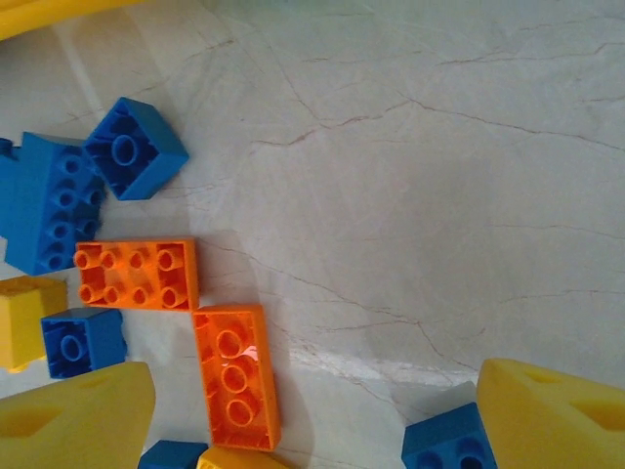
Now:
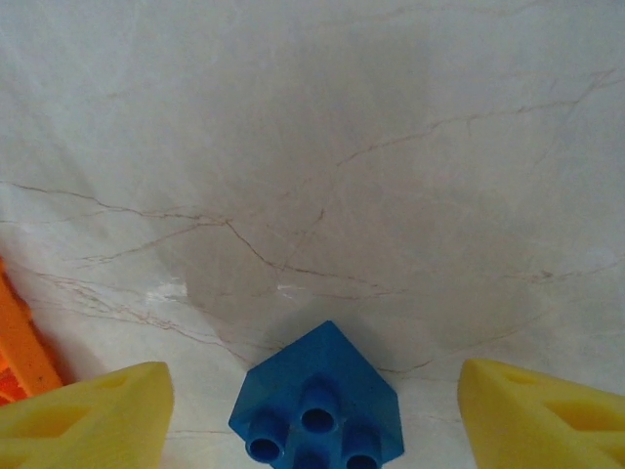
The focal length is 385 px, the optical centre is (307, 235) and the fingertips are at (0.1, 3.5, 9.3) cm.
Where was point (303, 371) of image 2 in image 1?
[458, 433]
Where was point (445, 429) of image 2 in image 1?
out of view
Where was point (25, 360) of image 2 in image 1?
[267, 384]
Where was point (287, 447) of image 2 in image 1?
out of view
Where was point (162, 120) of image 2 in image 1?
[393, 257]
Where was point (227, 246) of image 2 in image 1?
[414, 338]
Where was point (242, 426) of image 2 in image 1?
[412, 461]
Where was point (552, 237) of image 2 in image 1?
out of view
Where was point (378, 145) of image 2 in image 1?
[528, 295]
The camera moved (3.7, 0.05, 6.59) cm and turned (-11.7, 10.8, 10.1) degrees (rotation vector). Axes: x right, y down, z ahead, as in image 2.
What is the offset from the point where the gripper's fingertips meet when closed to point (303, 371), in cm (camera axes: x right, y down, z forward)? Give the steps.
In image 1: (458, 433)
Lens distortion: small
With the camera's turn undone = (458, 433) rotated by (11.7, -10.8, -10.1) degrees = (393, 315)
Parallax in x = 393 - 303 = 90 px
Pixels from centre = 393 - 307 = 86 px
Depth = (focal length * move right - pixels from centre * move ahead) / parallax = (385 * 3.7 - 86 * 6.59) / 90 = (1424.5 - 566.74) / 90 = 857.76 / 90 = 9.5 cm
Right of the camera = (x - centre x) * depth / focal length = (303 - 307) * 9.5 / 385 = -0.1 cm
Down from the camera = (y - centre y) * depth / focal length = (371 - 235) * 9.5 / 385 = 3.4 cm
From the fingertips = (right, down, depth) - fingertips = (-0.1, 3.4, 9.5) - (0.1, 3.5, 9.3) = (-0.2, -0.1, 0.2) cm
Would the fingertips close on that exact spot? yes
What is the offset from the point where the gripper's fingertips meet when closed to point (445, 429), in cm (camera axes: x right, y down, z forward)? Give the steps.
In image 1: out of view, so can't triangulate
Depth: about 11.0 cm
Right of the camera = (x - centre x) * depth / focal length = (445 - 307) * 11.0 / 385 = 3.9 cm
Down from the camera = (y - centre y) * depth / focal length = (429 - 235) * 11.0 / 385 = 5.5 cm
From the fingertips = (right, down, depth) - fingertips = (3.9, 5.5, 11.0) - (0.1, 3.5, 9.3) = (3.8, 2.0, 1.7) cm
Would the fingertips close on that exact spot? no
